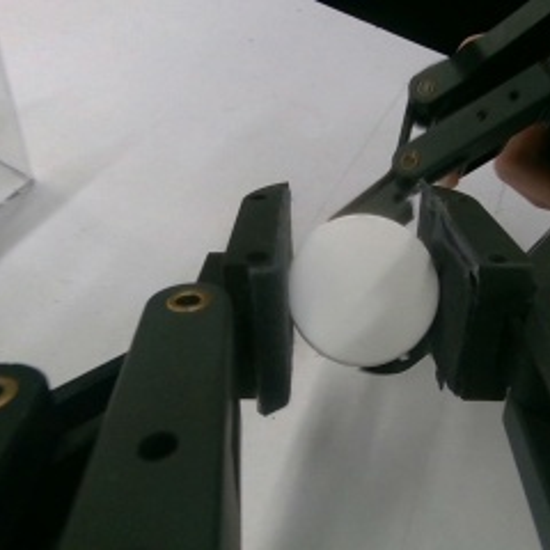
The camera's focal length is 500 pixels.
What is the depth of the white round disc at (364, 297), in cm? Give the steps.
Physical size ≈ 3.0 cm
Edges: (364, 216), (364, 365)
Size in the image = 365 - 216 = 149 px
Depth = focal length × physical size / size in the image = 500 × 3.0 / 149 = 10.1 cm
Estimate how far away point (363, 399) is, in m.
0.207
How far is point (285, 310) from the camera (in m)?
0.088
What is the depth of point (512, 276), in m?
0.080
